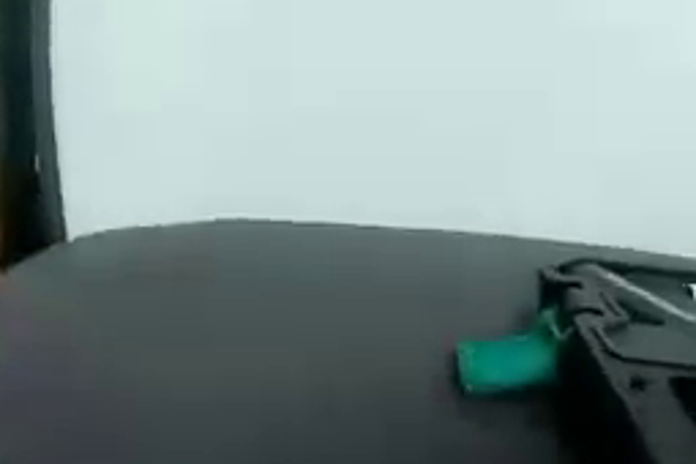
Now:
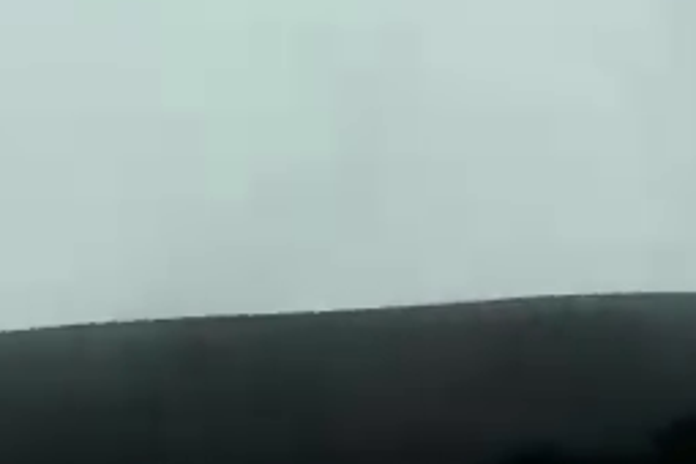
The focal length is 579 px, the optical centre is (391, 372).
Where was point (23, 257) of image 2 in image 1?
[506, 181]
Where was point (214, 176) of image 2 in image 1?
[652, 156]
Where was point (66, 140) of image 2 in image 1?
[560, 107]
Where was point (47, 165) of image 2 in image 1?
[542, 120]
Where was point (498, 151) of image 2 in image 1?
out of view
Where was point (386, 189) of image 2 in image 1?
out of view
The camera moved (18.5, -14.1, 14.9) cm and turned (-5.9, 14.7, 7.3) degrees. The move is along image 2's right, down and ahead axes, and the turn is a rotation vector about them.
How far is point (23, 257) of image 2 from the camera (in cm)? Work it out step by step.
Match in image 1: (506, 181)
Lens distortion: too large to triangulate
Estimated depth ~ 30.3 cm
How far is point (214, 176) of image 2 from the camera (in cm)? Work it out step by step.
Match in image 1: (652, 156)
Lens distortion: too large to triangulate
Estimated depth ~ 30.9 cm
